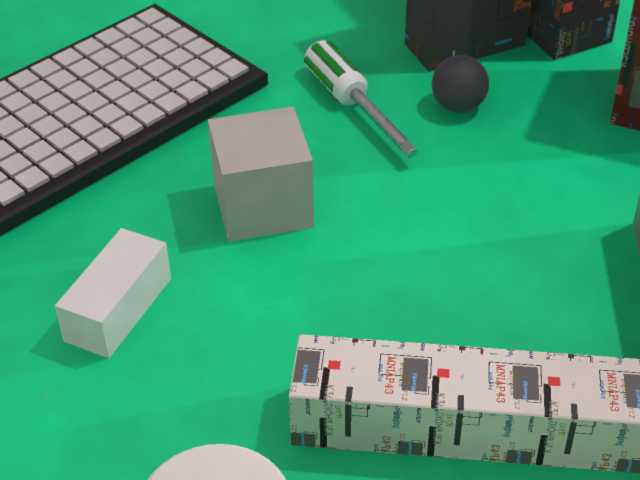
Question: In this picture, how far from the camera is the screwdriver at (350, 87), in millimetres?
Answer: 817mm

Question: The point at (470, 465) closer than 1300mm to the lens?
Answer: yes

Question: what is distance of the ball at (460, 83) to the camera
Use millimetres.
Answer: 797mm

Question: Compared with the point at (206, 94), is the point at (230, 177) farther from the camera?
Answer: no

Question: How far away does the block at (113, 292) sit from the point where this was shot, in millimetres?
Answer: 661mm

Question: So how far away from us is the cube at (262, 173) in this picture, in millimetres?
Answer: 702mm

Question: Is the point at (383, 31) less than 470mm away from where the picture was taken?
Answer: no

